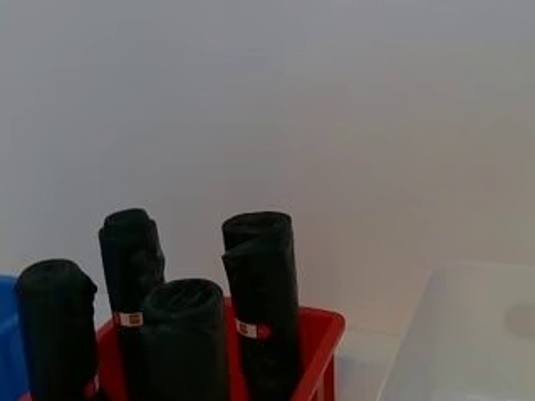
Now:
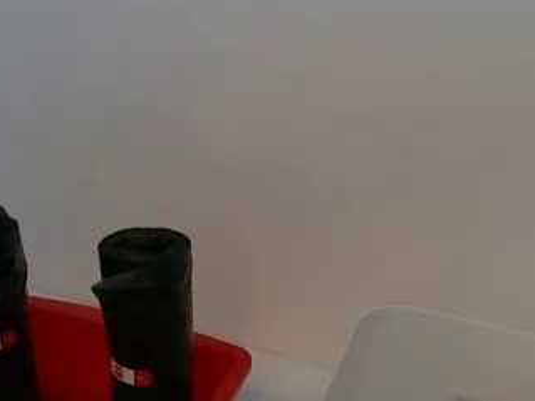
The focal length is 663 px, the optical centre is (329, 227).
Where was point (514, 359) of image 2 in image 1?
out of view
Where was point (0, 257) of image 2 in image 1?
[146, 246]
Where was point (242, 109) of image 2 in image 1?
[314, 123]
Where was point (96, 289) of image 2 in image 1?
[224, 258]
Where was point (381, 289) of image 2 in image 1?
[444, 260]
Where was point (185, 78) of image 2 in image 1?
[265, 103]
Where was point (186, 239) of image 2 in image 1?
[288, 216]
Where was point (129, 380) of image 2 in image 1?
[252, 334]
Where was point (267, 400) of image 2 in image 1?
[357, 365]
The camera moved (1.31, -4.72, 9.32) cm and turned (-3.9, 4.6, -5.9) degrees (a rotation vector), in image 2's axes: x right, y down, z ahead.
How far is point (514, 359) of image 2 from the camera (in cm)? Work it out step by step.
In image 1: out of view, so can't triangulate
Estimated depth ~ 39.3 cm
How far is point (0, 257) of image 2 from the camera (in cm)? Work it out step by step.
In image 1: (146, 246)
Lens distortion: small
With the camera's turn undone = (146, 246) rotated by (3.9, -4.6, 5.9) degrees = (88, 179)
Shift in x = 88 - 0 = 88 px
Pixels from centre = 88 - 329 = -241 px
Depth = (focal length * move right - pixels from centre * move ahead) / shift = (663 * 1.31 - (-241) * 9.32) / 88 = (868.53 - (-2246.12)) / 88 = 3114.65 / 88 = 35.4 cm
